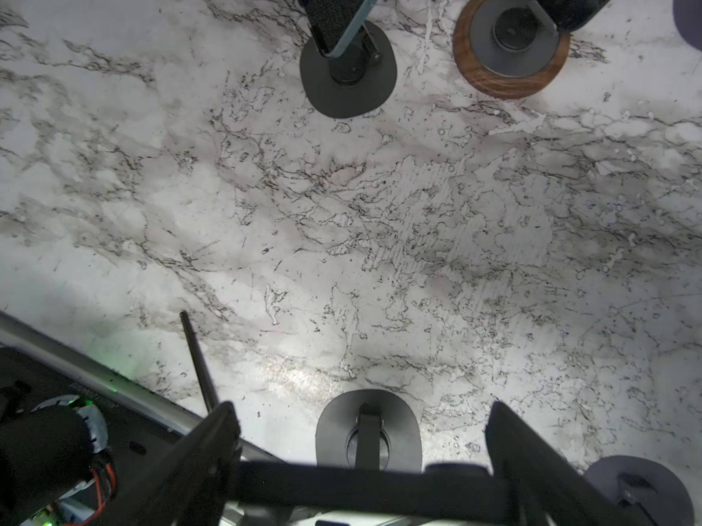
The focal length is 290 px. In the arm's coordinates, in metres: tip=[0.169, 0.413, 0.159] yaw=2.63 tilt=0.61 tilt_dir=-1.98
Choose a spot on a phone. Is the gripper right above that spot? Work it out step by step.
Phone: at (337, 17)
Spot straight below the gripper: (368, 423)
Offset right in the image ≈ -0.027 m
Offset up in the image ≈ 0.205 m
Image right, in the arm's axes = (cos(yaw), sin(yaw)) = (cos(2.63), sin(2.63)) = (-0.872, 0.490)
Image up, in the arm's axes = (-sin(yaw), cos(yaw)) = (-0.490, -0.872)
Move = offset right × image right + offset up × image up = -0.027 × (-0.872, 0.490) + 0.205 × (-0.490, -0.872) = (-0.077, -0.192) m
Target = tip + move = (0.169, 0.413) + (-0.077, -0.192) = (0.092, 0.221) m
Distance to move = √((-0.077)² + (-0.192)²) = 0.207 m
Lined up (within 0.02 m)? 0.207 ≥ 0.02, so no
